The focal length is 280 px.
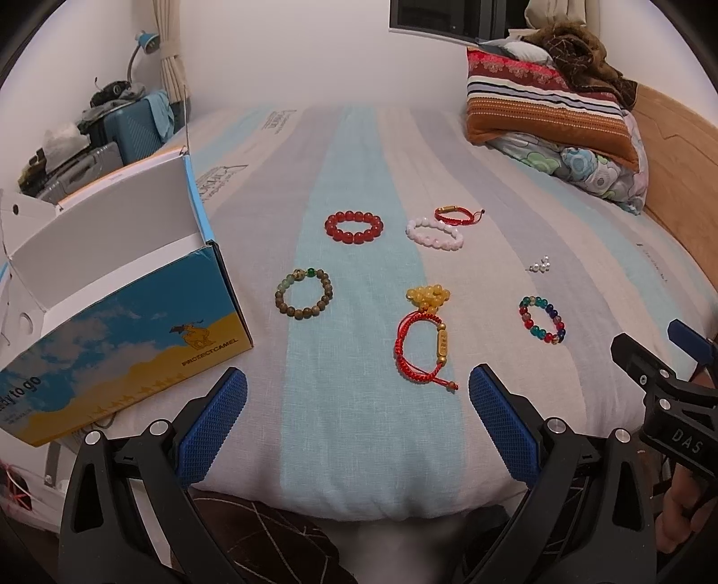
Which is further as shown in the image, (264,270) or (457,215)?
(457,215)

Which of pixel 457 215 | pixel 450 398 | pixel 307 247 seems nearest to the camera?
pixel 450 398

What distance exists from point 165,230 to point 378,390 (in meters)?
0.341

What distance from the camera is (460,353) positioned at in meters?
0.234

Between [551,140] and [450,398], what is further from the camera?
[551,140]

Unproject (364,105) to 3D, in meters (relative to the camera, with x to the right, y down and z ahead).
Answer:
(0.033, -0.836, 1.011)

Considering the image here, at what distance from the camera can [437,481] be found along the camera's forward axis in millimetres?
165

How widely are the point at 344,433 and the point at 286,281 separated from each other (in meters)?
0.163

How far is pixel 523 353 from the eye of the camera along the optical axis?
0.766ft

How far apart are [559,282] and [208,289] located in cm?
40.6

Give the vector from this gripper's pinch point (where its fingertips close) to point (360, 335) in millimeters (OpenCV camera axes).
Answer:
(4, 1, 114)

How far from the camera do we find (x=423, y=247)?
33.6 centimetres

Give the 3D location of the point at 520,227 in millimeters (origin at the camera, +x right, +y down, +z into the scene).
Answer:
(276, -114, 397)

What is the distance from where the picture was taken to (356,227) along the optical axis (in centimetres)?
36.3

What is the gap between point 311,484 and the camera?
16.6 centimetres

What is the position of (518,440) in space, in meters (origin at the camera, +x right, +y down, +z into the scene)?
(0.048, 0.044, 0.064)

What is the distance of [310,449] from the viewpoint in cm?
18.0

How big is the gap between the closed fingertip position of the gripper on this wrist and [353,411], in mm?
87

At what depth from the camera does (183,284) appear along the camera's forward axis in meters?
0.150

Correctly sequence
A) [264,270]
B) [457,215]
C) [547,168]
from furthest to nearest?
[547,168]
[457,215]
[264,270]

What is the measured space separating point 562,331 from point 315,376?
27.2 cm

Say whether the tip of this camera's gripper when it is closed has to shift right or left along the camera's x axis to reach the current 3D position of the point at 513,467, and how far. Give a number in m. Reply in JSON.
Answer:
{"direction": "right", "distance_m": 0.049}

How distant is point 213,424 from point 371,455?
139 mm

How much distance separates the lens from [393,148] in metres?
0.667

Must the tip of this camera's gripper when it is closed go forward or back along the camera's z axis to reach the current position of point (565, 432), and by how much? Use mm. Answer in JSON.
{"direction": "back", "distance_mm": 74}

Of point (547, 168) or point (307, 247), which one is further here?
point (547, 168)

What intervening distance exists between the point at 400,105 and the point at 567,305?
3.837 ft
